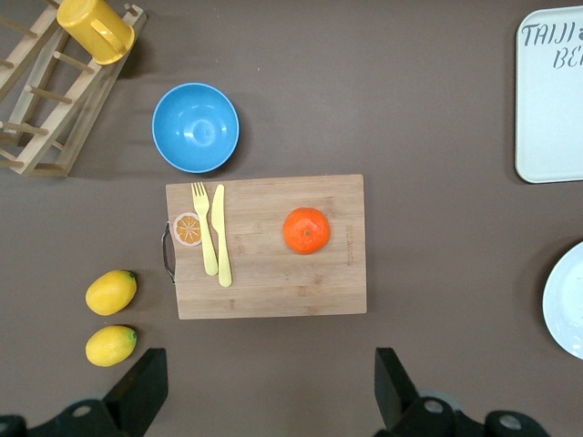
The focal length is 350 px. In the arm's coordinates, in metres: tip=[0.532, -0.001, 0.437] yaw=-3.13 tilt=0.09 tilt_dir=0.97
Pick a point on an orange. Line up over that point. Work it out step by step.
Orange: pixel (306, 227)
Where the gripper would land: (300, 224)
Error right in the picture ≈ 0.009 m
Error up in the picture ≈ -0.004 m
Picture right, in the arm's axes = (cos(yaw), sin(yaw)) = (cos(-3.13), sin(-3.13)) = (-1.000, -0.012)
Picture up, in the arm's axes = (-sin(yaw), cos(yaw)) = (0.012, -1.000)
Move = error right × picture right + error up × picture up = 0.009 × (-1.000, -0.012) + (-0.004) × (0.012, -1.000) = (-0.009, 0.004) m
Goal = tip + move = (0.532, -0.001) + (-0.009, 0.004) = (0.523, 0.003) m
Length of the move = √((-0.009)² + 0.004²) = 0.010 m
Lined up to begin with (within 0.02 m)? 0.010 < 0.02, so yes
